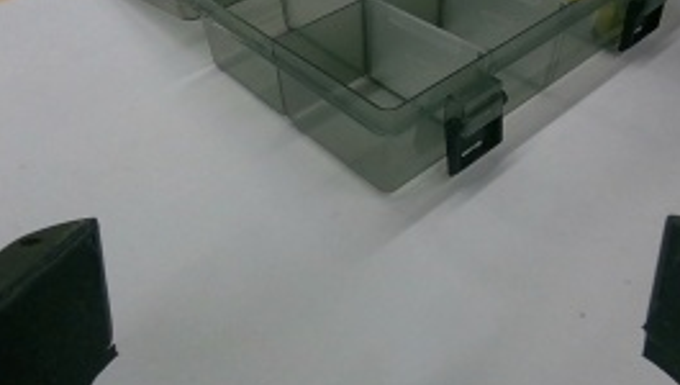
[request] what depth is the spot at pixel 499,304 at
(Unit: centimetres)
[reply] Approximately 18.0 centimetres
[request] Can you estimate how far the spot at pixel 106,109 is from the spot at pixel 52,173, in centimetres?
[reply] Approximately 4.4 centimetres
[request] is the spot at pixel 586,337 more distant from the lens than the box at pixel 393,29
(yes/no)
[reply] No
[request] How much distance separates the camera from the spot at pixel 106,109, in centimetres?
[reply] Approximately 26.2 centimetres
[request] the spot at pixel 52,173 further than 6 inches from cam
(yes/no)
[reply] Yes
